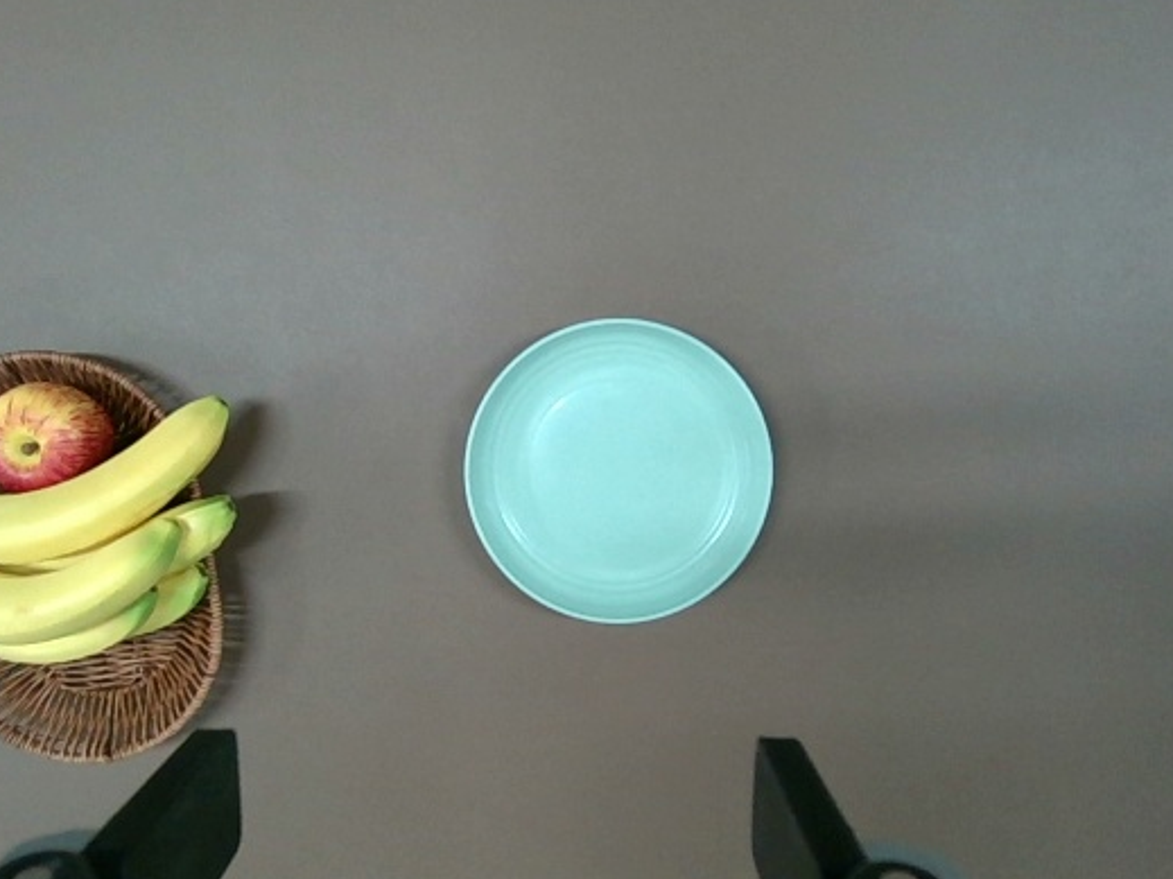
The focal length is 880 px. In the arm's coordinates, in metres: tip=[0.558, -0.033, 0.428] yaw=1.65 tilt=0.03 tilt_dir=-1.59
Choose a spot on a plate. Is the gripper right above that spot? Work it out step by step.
Plate: pixel (620, 450)
Going straight down, the gripper lands at: (555, 493)
Error right in the image ≈ 0.042 m
Error up in the image ≈ 0.028 m
Image right, in the arm's axes = (cos(yaw), sin(yaw)) = (cos(1.65), sin(1.65)) = (-0.079, 0.997)
Image up, in the arm's axes = (-sin(yaw), cos(yaw)) = (-0.997, -0.079)
Move = error right · image right + error up · image up = 0.042 · (-0.079, 0.997) + 0.028 · (-0.997, -0.079) = (-0.031, 0.040) m
Goal = tip + move = (0.558, -0.033) + (-0.031, 0.040) = (0.527, 0.007) m
Length of the move = √((-0.031)² + 0.040²) = 0.051 m
Lined up (within 0.02 m)? 0.051 ≥ 0.02, so no
